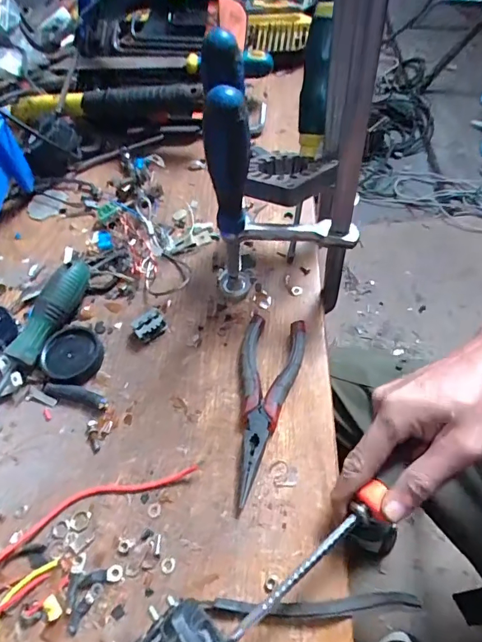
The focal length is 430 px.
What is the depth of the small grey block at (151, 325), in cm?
39.8
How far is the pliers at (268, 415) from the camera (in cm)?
35.2
